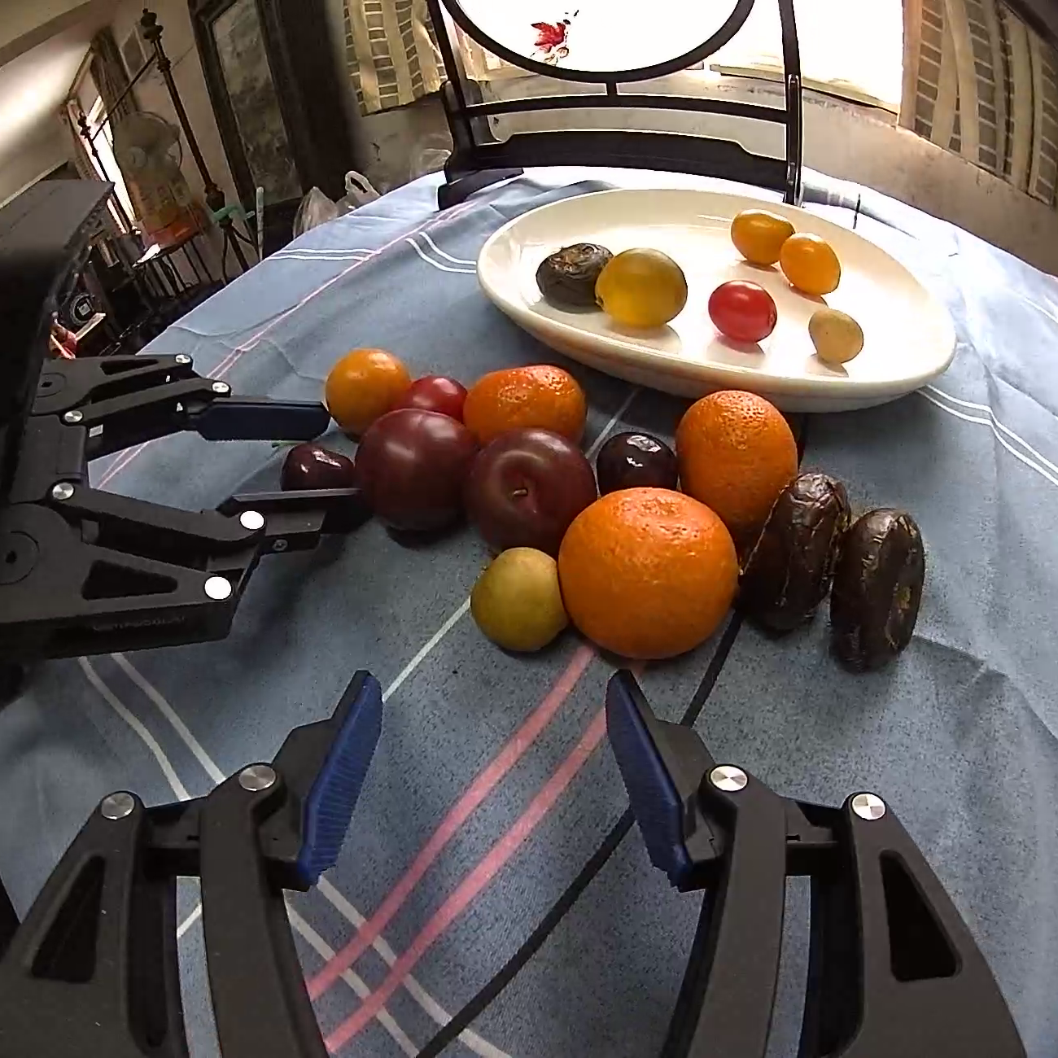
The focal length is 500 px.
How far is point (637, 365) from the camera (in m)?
0.16
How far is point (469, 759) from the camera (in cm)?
12.0
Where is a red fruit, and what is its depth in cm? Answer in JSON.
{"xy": [743, 310], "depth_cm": 17.2}
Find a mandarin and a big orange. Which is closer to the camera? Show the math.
Mandarin: pixel (539, 395), depth ≈ 15.6 cm
Big orange: pixel (648, 560), depth ≈ 10.8 cm
Compare the depths: 10.8 < 15.6
Closer to the camera: big orange
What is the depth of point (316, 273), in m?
0.36
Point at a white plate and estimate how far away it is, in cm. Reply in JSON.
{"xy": [684, 358], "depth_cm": 14.4}
